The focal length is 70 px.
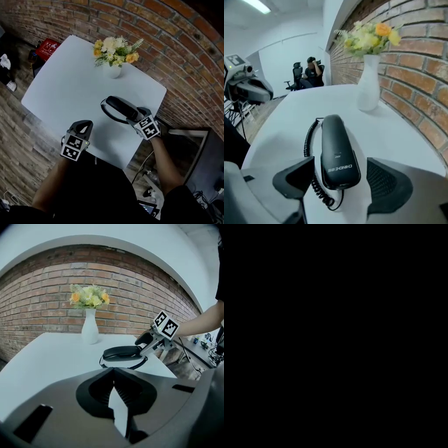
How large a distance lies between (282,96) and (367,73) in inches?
125.48

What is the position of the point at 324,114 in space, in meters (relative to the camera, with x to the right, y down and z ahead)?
(-0.043, 0.009, 0.290)

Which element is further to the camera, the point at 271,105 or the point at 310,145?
the point at 271,105

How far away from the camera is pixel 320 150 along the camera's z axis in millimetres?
165

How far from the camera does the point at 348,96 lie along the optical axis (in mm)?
425

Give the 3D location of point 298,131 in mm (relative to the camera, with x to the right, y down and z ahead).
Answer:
(-118, 59, 222)

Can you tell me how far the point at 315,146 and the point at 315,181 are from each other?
84 mm

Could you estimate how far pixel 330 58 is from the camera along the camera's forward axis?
2073 mm

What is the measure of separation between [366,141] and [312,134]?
151 mm

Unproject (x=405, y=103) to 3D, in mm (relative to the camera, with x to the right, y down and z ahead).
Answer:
(262, -39, 219)

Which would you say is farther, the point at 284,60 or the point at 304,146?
the point at 284,60

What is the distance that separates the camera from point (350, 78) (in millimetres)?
774

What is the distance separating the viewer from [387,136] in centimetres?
18.2

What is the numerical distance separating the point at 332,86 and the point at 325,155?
1.895 ft

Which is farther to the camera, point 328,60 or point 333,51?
point 328,60

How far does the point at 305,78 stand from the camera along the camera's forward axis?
5.123 ft

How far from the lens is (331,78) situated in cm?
237.1

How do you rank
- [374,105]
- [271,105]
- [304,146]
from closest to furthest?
[304,146], [374,105], [271,105]

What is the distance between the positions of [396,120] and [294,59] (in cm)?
293.0

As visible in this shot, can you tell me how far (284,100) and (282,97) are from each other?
277.7 cm

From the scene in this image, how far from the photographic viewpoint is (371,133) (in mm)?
198

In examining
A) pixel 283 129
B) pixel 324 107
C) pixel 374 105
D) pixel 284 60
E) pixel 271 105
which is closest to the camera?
pixel 283 129

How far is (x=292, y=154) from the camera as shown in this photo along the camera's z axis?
156mm
